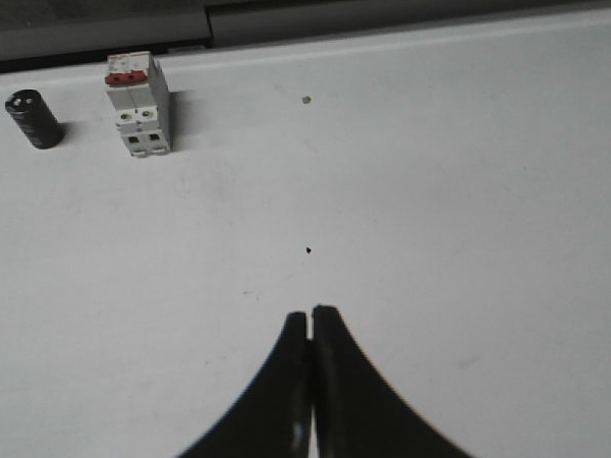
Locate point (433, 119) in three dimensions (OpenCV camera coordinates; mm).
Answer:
(120, -103, 468)

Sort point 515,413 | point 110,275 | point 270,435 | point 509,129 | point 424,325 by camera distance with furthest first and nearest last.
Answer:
point 509,129
point 110,275
point 424,325
point 515,413
point 270,435

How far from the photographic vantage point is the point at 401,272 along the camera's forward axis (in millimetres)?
382

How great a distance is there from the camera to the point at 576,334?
35.1 cm

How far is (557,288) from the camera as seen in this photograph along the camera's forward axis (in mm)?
371

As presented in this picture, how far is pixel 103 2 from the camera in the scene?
455 millimetres

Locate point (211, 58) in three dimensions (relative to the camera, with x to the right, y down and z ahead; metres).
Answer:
(-0.098, -0.178, 0.521)

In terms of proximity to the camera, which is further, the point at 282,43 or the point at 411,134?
the point at 282,43

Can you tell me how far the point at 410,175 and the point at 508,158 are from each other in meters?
0.089

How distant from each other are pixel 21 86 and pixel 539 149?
19.69 inches

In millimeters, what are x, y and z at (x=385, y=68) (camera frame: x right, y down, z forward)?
(82, -164, 509)

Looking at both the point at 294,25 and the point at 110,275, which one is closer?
the point at 110,275

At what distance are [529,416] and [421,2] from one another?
0.415 metres

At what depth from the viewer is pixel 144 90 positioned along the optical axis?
408 mm

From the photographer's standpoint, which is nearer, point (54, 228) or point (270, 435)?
point (270, 435)

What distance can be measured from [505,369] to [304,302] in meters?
0.143

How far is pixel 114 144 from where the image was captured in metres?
0.461

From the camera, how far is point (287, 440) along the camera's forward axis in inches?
2.64

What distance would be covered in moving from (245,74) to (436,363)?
33.3 cm

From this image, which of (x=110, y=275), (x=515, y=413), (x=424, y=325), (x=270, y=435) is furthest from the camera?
(x=110, y=275)

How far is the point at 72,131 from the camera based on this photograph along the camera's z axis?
0.470 meters

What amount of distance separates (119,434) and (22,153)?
0.903ft

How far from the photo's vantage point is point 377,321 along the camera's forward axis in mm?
362
